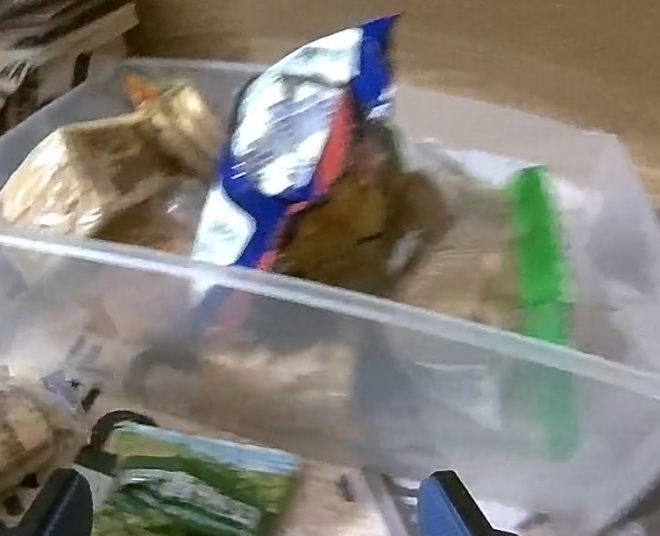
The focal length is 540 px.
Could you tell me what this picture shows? A slightly blurry close-up of a translucent plastic bin holding several packages, including a blue, white and red one and one with a bright green strip, with a green packet lying in front of the bin.
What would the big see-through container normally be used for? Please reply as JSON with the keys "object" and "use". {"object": "clear plastic bin", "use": "storing and organising items"}
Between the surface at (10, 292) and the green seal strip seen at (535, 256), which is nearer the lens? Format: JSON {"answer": "green seal strip seen at (535, 256)"}
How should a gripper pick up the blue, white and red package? Gently, by its upper edge
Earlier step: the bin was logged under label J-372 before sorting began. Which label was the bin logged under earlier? J-372
